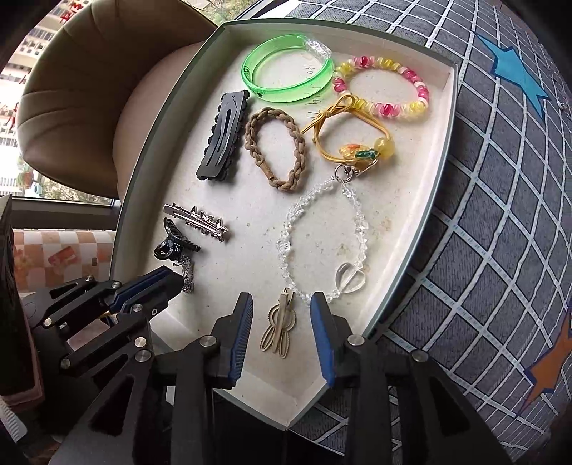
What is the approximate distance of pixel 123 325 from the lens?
0.095 meters

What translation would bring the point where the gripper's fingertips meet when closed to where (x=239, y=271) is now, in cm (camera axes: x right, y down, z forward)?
(-3.1, -1.7, 2.8)

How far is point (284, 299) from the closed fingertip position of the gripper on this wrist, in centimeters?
1.0

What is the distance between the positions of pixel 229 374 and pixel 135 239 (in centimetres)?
17.6

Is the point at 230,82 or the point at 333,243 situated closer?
the point at 333,243

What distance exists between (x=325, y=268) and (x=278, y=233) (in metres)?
0.039

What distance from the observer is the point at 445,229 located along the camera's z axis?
0.115 m

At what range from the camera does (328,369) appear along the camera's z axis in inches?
2.85

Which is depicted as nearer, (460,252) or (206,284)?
(460,252)

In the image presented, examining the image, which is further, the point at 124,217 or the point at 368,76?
the point at 124,217

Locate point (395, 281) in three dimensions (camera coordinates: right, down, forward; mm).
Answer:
(57, 19, 98)

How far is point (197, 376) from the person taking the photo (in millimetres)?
60

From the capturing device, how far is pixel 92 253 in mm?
485

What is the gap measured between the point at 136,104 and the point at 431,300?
2.197 ft

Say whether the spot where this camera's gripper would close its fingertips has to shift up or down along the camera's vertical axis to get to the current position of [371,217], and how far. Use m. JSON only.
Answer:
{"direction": "up", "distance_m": 0.053}

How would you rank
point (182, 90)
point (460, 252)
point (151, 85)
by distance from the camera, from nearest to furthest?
1. point (460, 252)
2. point (182, 90)
3. point (151, 85)

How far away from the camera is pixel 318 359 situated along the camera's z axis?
142mm

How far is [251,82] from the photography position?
14.4 centimetres

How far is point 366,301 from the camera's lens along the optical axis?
131 millimetres

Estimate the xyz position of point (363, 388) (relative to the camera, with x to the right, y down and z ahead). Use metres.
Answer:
(0.026, 0.045, 0.055)

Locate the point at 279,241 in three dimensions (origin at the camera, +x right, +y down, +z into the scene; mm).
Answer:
(0, -2, 146)

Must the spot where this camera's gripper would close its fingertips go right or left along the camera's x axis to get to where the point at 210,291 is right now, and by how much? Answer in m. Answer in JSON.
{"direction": "left", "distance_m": 0.056}

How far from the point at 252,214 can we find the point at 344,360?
0.112 meters

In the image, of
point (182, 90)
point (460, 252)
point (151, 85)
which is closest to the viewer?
point (460, 252)

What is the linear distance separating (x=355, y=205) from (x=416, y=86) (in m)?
0.112

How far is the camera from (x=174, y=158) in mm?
177

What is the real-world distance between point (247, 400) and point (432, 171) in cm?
20.6
